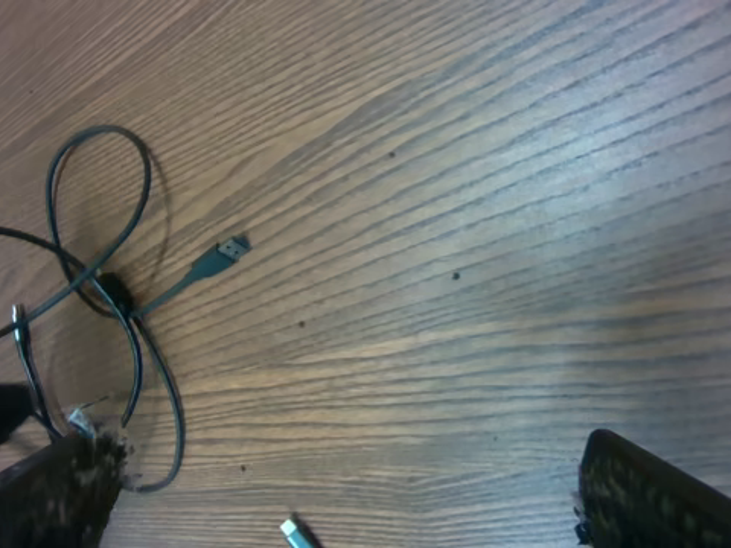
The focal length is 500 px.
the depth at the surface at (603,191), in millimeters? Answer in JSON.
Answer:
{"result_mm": 206}
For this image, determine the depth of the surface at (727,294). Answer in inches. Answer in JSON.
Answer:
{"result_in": 7.5}
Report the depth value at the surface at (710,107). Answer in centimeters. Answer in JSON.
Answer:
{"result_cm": 18.8}
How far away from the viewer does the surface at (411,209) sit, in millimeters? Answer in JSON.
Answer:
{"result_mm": 243}
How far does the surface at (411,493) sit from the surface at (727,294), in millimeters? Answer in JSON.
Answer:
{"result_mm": 172}
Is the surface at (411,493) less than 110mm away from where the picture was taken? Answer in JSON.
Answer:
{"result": false}
